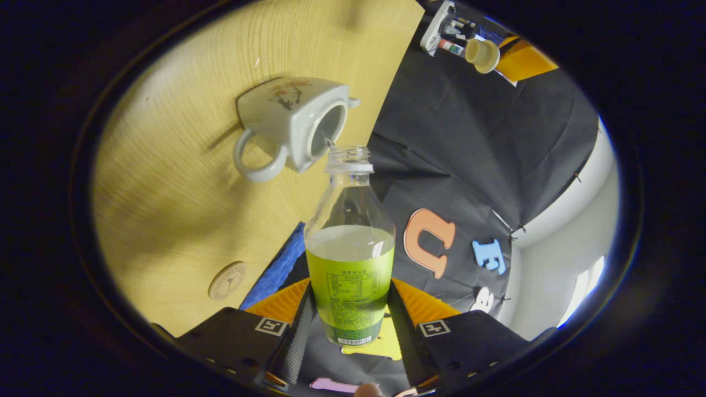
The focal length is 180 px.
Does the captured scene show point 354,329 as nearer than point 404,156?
Yes

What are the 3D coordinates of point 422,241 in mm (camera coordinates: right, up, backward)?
(284, -184, -683)

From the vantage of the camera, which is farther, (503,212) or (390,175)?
(503,212)

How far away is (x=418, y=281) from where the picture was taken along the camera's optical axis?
0.596m

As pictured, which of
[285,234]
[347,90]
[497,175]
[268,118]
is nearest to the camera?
[268,118]

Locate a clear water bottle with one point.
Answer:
(350,259)

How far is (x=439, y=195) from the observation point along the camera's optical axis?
82.7cm

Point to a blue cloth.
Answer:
(276, 270)

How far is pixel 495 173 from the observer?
0.694 m

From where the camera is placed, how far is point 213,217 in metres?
0.140

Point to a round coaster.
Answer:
(227, 280)

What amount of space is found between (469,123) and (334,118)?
2.912 feet

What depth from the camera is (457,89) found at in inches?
25.49

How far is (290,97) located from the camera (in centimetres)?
8.1

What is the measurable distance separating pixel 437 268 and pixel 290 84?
801mm

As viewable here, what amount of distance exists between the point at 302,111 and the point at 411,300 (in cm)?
14.1

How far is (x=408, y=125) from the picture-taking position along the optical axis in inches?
28.60

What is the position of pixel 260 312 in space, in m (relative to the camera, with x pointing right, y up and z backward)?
(-0.054, -0.071, -0.072)

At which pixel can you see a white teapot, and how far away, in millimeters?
(298, 124), 84 millimeters

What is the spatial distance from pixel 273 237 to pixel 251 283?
0.194 meters

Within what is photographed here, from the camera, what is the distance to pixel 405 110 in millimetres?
681

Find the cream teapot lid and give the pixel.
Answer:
(482,55)
